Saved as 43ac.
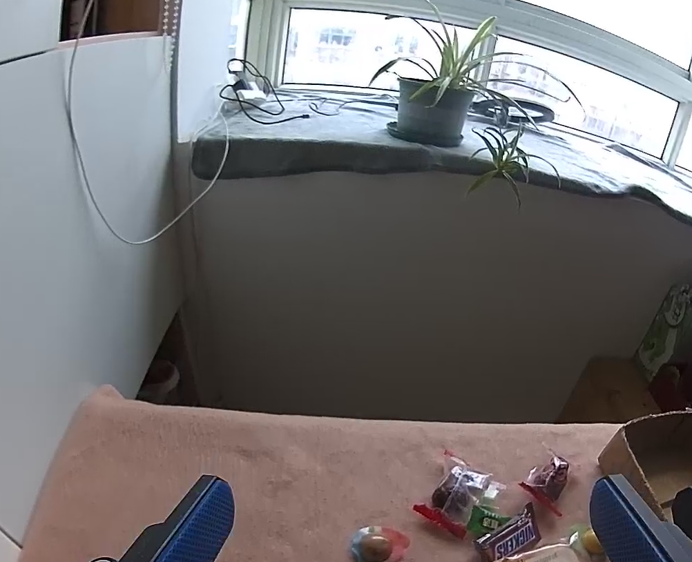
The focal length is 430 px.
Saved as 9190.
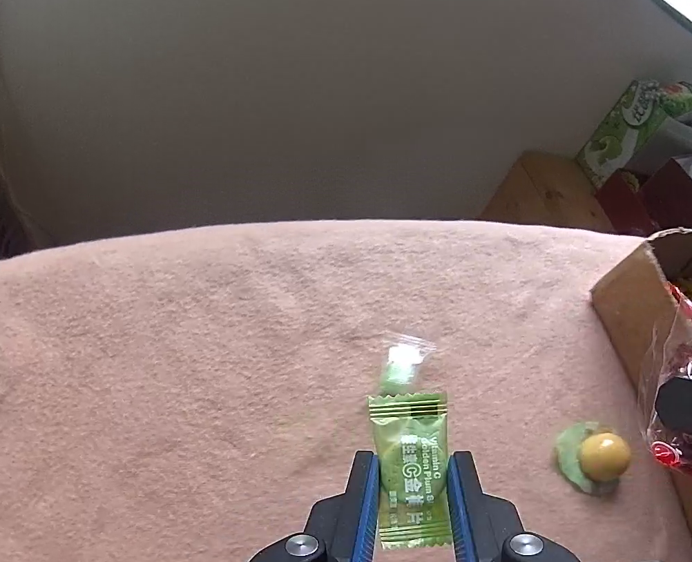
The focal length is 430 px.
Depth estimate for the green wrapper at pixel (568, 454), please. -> ~18.4 centimetres
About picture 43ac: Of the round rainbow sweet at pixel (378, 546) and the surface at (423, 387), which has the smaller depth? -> the round rainbow sweet at pixel (378, 546)
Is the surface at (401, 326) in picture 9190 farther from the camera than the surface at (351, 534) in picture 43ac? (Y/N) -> N
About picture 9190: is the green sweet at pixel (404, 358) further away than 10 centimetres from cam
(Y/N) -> Y
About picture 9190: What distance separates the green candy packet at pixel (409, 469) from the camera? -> ~11.4 centimetres
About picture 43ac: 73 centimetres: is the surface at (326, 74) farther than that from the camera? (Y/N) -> Y
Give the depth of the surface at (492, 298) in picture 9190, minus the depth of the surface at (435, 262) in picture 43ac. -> -58.8 centimetres
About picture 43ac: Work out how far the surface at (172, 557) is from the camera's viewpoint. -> ~7.7 centimetres
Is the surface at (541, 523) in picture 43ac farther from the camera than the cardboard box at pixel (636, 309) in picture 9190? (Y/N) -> Y
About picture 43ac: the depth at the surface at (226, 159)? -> ~71.9 centimetres
